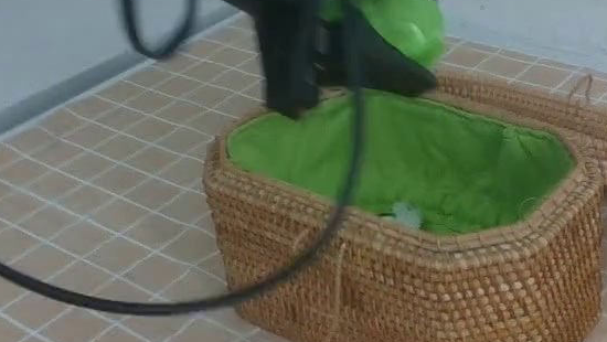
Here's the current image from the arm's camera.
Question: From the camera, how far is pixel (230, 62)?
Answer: Estimated at 44.5 inches.

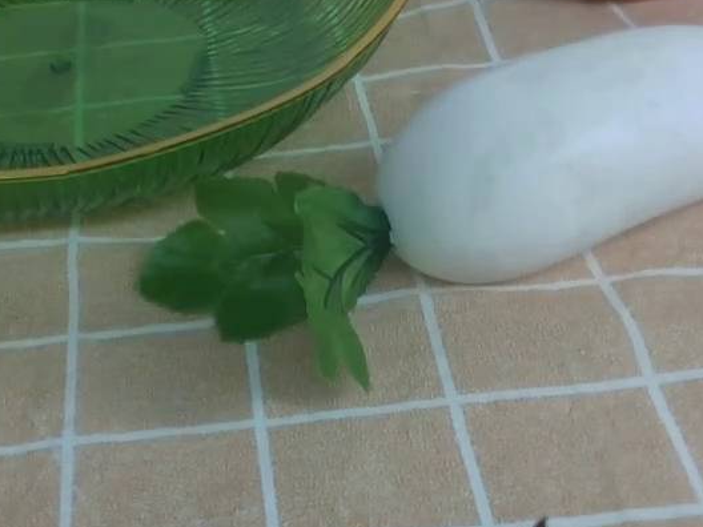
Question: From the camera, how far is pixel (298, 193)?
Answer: Estimated at 12.0 inches.

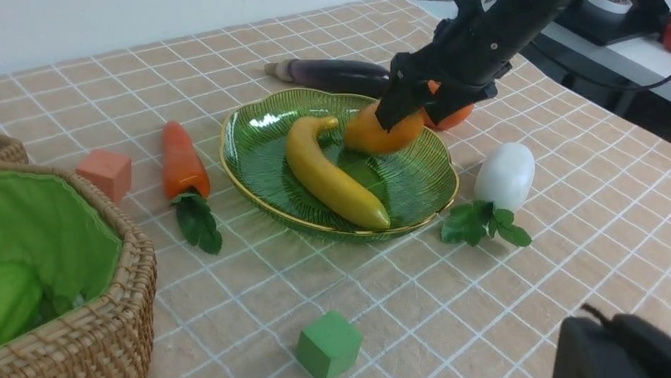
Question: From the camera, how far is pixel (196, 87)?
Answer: Estimated at 32.4 inches.

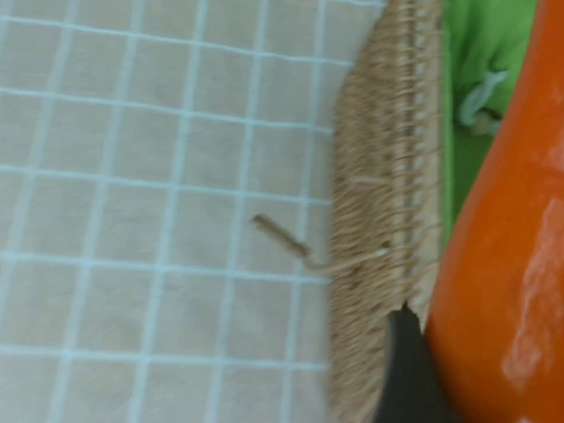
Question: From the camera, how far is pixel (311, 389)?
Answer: Estimated at 12.0 inches.

